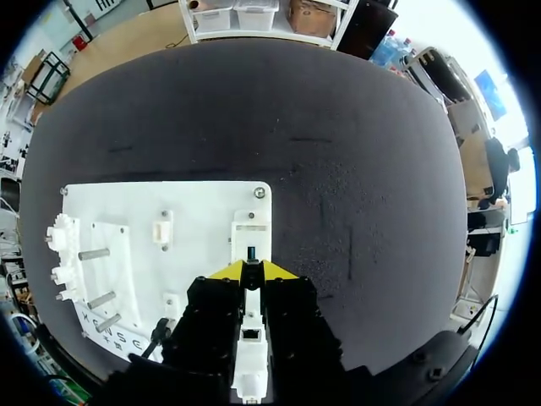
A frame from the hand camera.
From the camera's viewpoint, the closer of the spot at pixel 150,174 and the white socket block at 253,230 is the white socket block at 253,230.
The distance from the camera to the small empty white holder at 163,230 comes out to 132 mm.
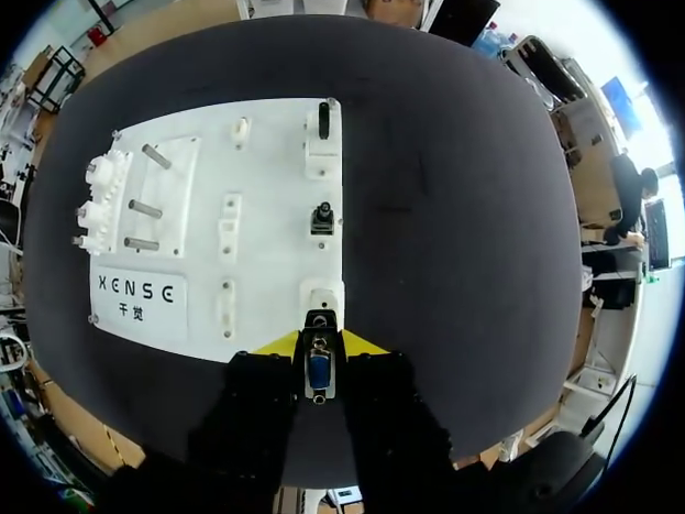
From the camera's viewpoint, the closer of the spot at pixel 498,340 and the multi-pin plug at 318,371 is the multi-pin plug at 318,371.
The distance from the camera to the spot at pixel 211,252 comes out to 175 mm.
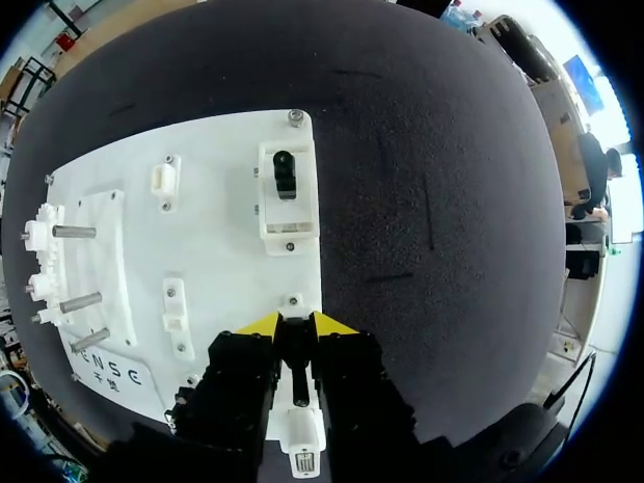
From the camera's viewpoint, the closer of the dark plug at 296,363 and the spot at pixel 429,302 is the dark plug at 296,363.
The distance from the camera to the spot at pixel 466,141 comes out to 154 mm.
